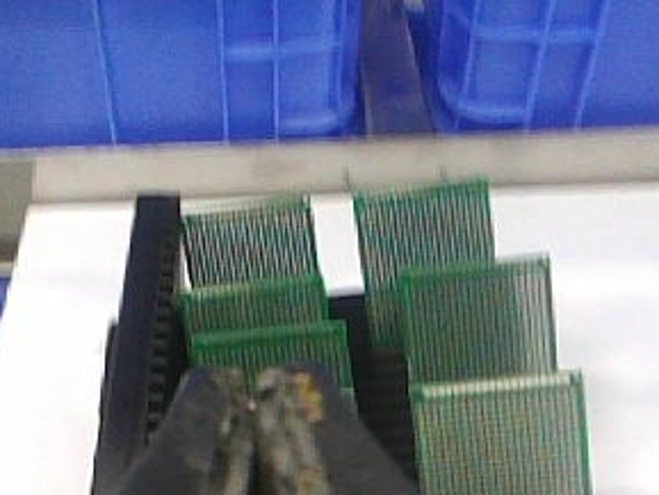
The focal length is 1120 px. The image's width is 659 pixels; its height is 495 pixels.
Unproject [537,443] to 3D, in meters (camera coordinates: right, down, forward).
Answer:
(0.072, 0.068, 0.405)

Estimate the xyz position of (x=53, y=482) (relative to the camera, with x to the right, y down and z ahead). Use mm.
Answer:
(-119, 101, 484)

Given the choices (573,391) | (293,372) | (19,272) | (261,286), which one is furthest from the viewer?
(19,272)

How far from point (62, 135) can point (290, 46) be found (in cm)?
14.4

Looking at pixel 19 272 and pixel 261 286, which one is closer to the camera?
pixel 261 286

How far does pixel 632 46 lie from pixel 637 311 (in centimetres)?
14.5

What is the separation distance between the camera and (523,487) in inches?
16.13

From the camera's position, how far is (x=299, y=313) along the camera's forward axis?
45.4 cm

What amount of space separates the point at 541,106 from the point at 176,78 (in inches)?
8.11

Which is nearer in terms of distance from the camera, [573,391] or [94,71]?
[573,391]

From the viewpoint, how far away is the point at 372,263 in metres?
0.499

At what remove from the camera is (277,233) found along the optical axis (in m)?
0.498

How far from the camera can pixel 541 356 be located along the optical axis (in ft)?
1.511

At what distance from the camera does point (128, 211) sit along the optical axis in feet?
2.102

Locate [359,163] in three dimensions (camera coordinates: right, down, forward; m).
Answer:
(0.017, -0.049, 0.646)

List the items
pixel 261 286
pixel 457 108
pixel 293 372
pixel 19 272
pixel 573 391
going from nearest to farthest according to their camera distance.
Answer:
pixel 293 372, pixel 573 391, pixel 261 286, pixel 19 272, pixel 457 108

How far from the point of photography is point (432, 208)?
0.492 meters

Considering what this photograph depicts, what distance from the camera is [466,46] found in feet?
2.010

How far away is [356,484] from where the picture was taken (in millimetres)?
95

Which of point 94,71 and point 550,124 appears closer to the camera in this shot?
point 94,71

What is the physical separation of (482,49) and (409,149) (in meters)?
0.072

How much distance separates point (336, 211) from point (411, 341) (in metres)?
0.200

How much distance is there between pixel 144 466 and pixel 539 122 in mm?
572
